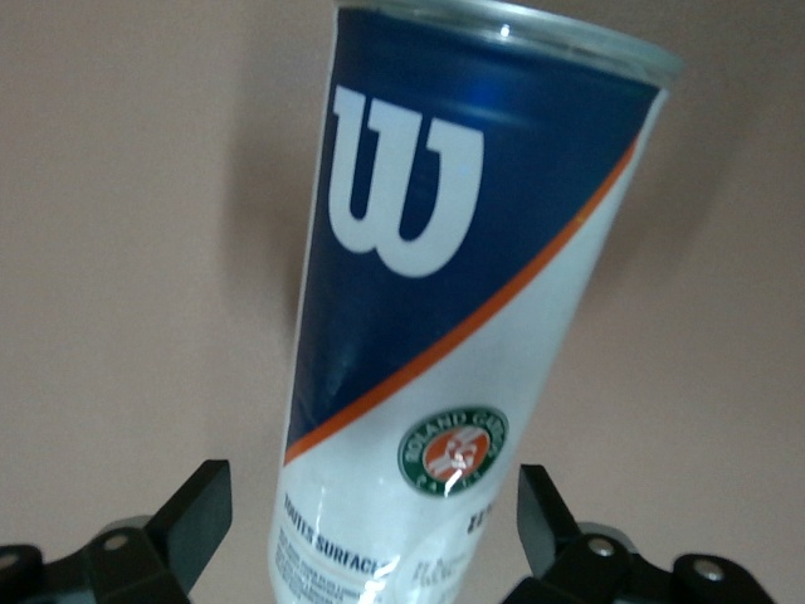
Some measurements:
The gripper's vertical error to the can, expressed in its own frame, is 101 millimeters up.
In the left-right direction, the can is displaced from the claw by 25 millimeters right.
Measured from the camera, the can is 86 millimeters away.
